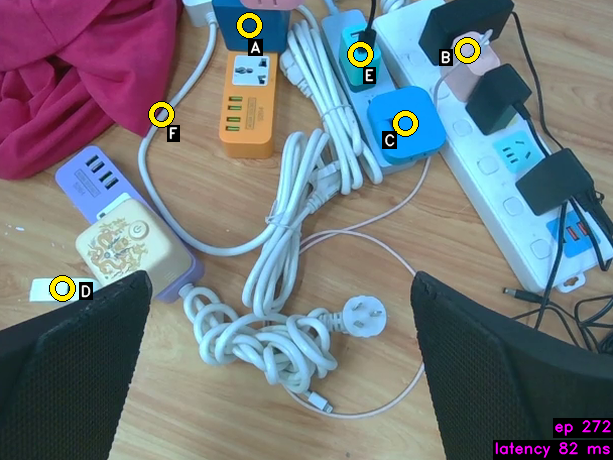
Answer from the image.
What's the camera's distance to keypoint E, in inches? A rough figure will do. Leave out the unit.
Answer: 15
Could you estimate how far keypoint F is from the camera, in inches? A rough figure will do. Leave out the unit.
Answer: 17
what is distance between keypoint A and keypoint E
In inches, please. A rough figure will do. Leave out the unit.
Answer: 4
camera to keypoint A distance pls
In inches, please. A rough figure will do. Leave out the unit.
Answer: 15
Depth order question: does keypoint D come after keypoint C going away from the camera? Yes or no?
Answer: no
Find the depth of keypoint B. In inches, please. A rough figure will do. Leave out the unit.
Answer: 15
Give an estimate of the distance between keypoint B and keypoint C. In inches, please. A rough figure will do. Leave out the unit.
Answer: 3
